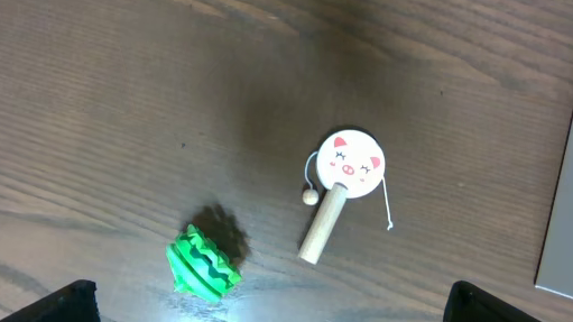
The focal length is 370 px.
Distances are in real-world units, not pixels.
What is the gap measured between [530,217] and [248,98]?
234 mm

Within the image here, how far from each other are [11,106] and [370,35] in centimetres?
28.7

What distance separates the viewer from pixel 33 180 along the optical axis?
267mm

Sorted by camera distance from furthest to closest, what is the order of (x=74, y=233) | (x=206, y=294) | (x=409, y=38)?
(x=409, y=38) > (x=74, y=233) > (x=206, y=294)

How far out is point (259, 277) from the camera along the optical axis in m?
0.269

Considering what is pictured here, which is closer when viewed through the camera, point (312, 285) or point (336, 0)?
point (312, 285)

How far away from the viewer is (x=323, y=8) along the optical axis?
0.294 metres

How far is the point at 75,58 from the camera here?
280 mm

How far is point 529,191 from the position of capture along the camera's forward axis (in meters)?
0.286

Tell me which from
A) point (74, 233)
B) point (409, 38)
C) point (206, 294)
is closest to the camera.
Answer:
point (206, 294)

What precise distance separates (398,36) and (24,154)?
30.6 centimetres

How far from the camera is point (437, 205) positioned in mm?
281

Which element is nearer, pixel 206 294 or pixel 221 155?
pixel 206 294

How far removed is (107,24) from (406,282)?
1.005 feet

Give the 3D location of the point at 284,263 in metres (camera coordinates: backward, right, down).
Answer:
(-0.271, -0.002, 0.076)

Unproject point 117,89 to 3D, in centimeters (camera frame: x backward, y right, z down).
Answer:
(-27.9, -13.3, -5.6)

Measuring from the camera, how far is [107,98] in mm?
277

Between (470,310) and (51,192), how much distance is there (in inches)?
11.32

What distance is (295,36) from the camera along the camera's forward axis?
290mm

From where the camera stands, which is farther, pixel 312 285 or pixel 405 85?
pixel 405 85

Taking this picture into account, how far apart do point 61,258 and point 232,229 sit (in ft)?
0.433

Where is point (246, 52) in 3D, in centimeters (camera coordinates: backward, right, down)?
(-28.7, -3.2, -8.5)

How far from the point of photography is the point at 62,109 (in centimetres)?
27.4
